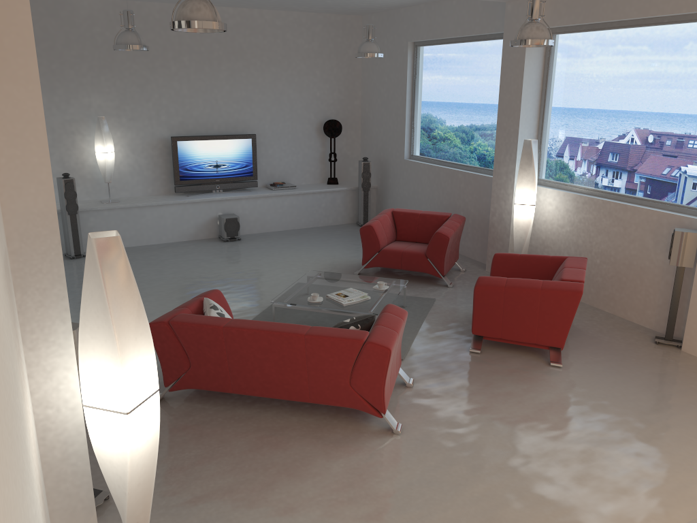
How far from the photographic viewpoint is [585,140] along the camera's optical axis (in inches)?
265

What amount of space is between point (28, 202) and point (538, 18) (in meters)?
4.55

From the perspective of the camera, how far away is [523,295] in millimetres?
5304

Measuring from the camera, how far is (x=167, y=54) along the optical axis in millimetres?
9171

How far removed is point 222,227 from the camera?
9.37 m

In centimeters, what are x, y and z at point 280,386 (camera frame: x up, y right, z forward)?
(-90, -49, 433)

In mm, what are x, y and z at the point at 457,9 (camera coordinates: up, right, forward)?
(3411, 1482, 8187)

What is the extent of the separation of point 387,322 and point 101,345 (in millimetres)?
2346

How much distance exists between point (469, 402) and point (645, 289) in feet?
8.70

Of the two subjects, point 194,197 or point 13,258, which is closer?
point 13,258

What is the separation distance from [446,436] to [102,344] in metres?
2.62

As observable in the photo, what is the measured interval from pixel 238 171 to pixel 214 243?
4.47 feet

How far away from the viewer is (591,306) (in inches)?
266

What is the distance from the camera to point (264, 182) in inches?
409

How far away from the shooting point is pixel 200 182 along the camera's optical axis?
31.6 ft

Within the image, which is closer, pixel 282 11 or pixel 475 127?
pixel 475 127

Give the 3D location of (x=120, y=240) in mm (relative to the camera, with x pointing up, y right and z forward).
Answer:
(85, -906, 2401)

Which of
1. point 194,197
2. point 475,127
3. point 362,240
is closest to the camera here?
point 362,240

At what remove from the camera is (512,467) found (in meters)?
3.89

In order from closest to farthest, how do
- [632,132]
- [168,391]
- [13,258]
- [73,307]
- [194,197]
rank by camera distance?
[13,258], [168,391], [632,132], [73,307], [194,197]

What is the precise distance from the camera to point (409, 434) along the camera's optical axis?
4.25 meters

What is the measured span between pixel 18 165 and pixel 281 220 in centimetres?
766

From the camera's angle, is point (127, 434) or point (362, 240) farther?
point (362, 240)
